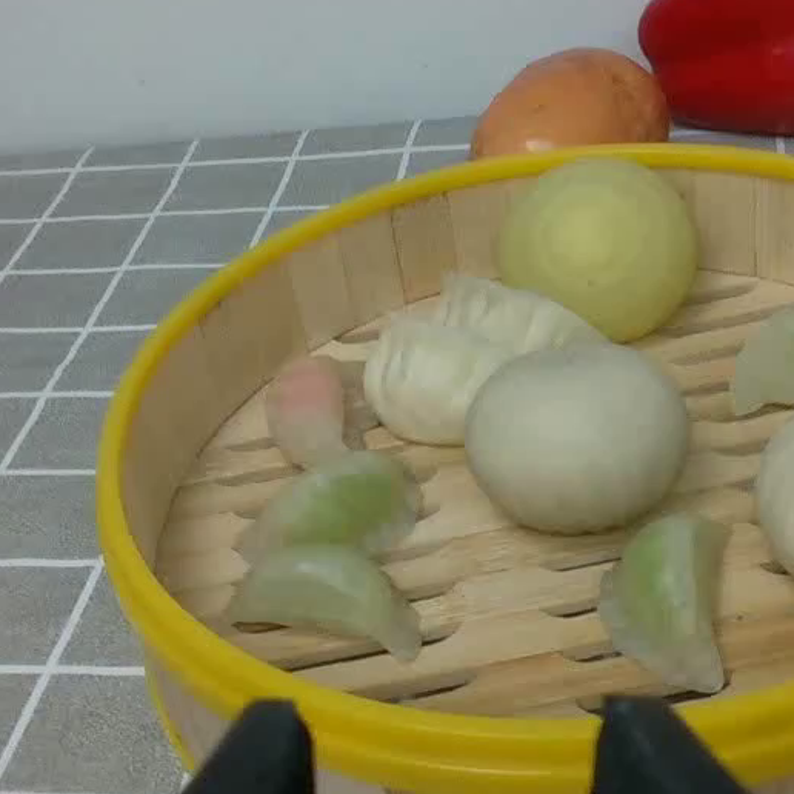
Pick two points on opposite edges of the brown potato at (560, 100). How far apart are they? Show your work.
Physical span ~ 5.9 cm
Edges: (487, 107), (661, 91)
Span in the image = sqrt((661 - 487)**2 + (107 - 91)**2) = 175 px
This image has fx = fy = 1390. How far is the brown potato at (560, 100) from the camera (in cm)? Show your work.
Depth = focal length * physical span / span in the image = 1390 * 5.9 / 175 = 46.9 cm
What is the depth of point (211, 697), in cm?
26.2
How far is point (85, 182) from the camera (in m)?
0.57
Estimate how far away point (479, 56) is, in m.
0.56
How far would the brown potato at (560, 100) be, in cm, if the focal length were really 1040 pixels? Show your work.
Depth = focal length * physical span / span in the image = 1040 * 5.9 / 175 = 35.1 cm
